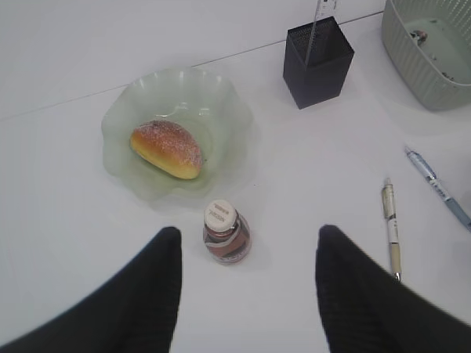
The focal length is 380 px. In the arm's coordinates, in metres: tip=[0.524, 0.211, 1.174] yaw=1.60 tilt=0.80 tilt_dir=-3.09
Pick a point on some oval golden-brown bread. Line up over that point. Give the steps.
Oval golden-brown bread: at (161, 142)
Where the gripper would land: (253, 313)
Error right in the image: about -0.126 m
Error up in the image: about 0.215 m
Image right, in the arm's axes = (cos(yaw), sin(yaw)) = (cos(1.60), sin(1.60)) = (-0.029, 1.000)
Image up, in the arm's axes = (-sin(yaw), cos(yaw)) = (-1.000, -0.029)
Move = error right * image right + error up * image up = -0.126 * (-0.029, 1.000) + 0.215 * (-1.000, -0.029) = (-0.211, -0.132) m
Goal = tip + move = (0.524, 0.211) + (-0.211, -0.132) = (0.313, 0.079) m
Distance to move = sqrt((-0.211)^2 + (-0.132)^2) = 0.249 m
Lined up before the move (within 0.02 m)? 0.249 >= 0.02, so no
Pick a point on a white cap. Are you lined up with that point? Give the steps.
White cap: at (219, 212)
Where the gripper would land: (253, 313)
Error right in the image: about -0.033 m
Error up in the image: about 0.085 m
Image right, in the arm's axes = (cos(yaw), sin(yaw)) = (cos(1.60), sin(1.60)) = (-0.029, 1.000)
Image up, in the arm's axes = (-sin(yaw), cos(yaw)) = (-1.000, -0.029)
Move = error right * image right + error up * image up = -0.033 * (-0.029, 1.000) + 0.085 * (-1.000, -0.029) = (-0.084, -0.035) m
Goal = tip + move = (0.524, 0.211) + (-0.084, -0.035) = (0.440, 0.176) m
Distance to move = sqrt((-0.084)^2 + (-0.035)^2) = 0.091 m
Lined up (within 0.02 m)? 0.091 >= 0.02, so no
